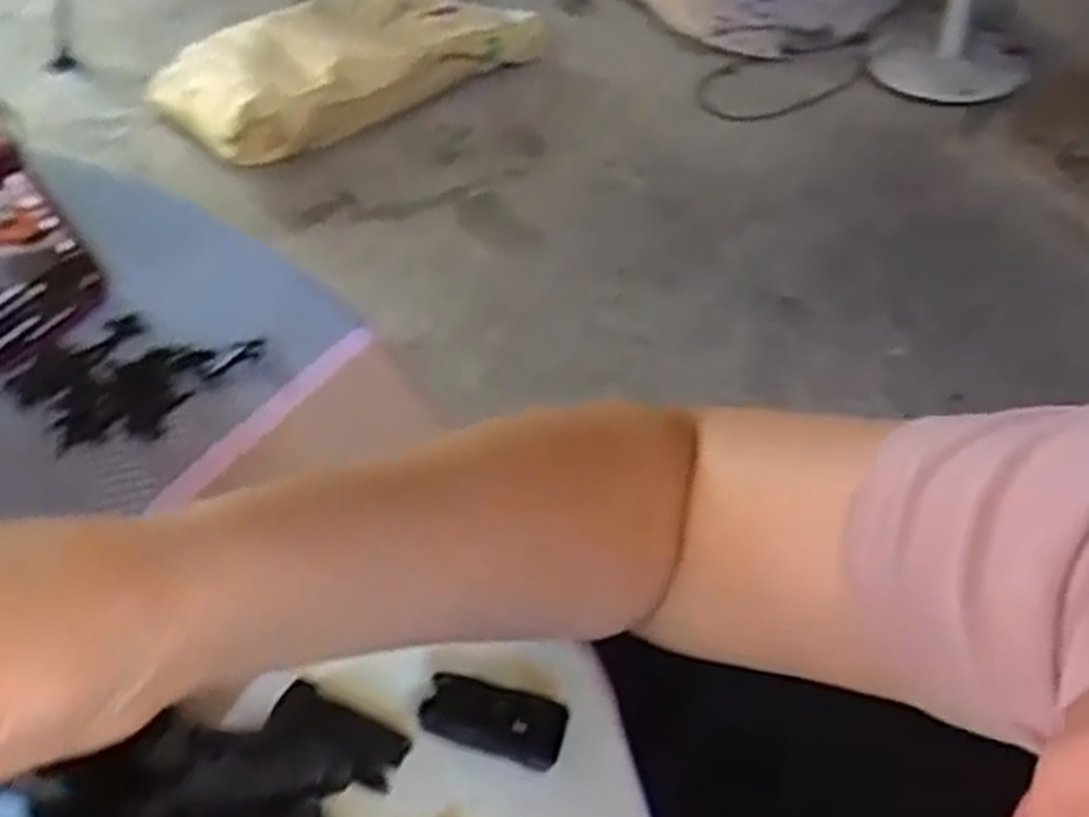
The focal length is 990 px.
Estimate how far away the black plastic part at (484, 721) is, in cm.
32.1
